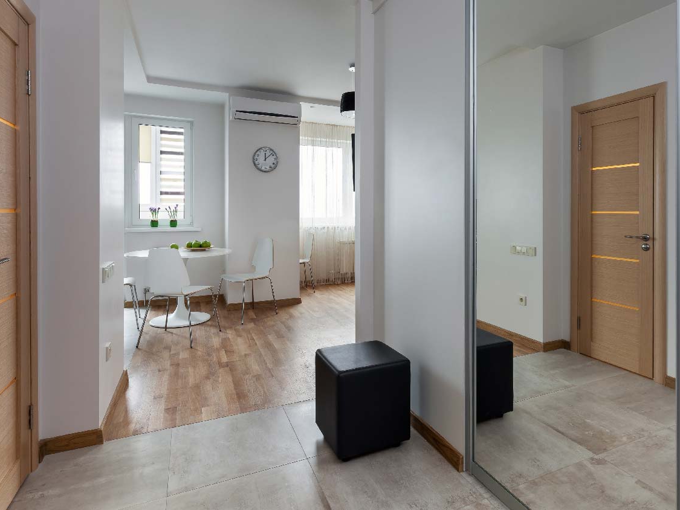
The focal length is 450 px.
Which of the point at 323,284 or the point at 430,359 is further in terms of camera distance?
the point at 323,284

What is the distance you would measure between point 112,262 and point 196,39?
2.39 m

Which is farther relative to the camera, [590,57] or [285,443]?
[285,443]

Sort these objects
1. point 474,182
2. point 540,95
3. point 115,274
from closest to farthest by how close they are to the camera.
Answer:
point 540,95 → point 474,182 → point 115,274

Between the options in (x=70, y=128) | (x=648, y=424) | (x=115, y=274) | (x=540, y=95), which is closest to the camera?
(x=648, y=424)

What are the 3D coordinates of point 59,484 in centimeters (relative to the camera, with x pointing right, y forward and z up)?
(-121, 208, -100)

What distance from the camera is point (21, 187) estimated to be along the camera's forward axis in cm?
207

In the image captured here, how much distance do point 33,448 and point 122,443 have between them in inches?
14.6

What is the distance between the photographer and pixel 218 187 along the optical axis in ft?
21.0

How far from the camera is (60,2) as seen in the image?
2270 mm

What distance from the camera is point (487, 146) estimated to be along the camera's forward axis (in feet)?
6.17

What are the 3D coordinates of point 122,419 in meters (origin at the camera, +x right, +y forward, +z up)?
(-1.23, 2.70, -0.94)

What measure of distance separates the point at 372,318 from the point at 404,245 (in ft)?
1.96

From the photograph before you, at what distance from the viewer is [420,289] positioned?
7.78 feet

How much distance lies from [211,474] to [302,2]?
122 inches

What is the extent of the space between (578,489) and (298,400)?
1815 millimetres

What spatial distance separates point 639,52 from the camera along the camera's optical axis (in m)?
1.19

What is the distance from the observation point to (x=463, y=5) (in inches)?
75.6

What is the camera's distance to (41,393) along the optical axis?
90.4 inches

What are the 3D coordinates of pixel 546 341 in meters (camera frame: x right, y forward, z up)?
(0.79, 1.66, -0.33)

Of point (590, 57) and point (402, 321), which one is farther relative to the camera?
point (402, 321)

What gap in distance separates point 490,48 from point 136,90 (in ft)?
16.7

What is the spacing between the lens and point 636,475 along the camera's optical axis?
1213 millimetres
